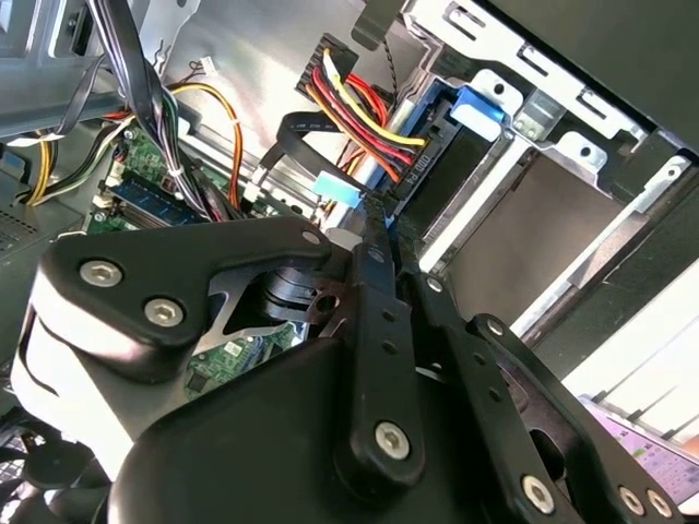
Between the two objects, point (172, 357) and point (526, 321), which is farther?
point (526, 321)

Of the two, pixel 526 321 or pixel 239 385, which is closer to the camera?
pixel 239 385

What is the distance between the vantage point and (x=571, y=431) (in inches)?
3.65

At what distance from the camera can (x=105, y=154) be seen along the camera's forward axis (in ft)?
1.02

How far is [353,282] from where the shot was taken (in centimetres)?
10.6

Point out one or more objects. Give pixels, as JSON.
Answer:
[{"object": "disk wire", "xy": [360, 120]}]

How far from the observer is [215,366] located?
1.243ft

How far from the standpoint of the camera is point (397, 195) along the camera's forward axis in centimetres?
15.3

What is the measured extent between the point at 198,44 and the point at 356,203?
0.20m

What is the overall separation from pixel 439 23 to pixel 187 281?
9.9 cm

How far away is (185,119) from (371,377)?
0.28m

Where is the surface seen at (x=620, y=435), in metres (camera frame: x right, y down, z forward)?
(0.240, 0.154, 0.377)

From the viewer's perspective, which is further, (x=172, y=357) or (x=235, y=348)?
(x=235, y=348)

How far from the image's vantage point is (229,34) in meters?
0.28

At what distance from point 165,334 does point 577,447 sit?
84 millimetres

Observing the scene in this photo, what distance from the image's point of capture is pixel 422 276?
0.412 ft

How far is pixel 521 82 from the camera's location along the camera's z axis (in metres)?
0.14

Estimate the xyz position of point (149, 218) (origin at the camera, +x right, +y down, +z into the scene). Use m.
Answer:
(-0.146, -0.030, 0.319)
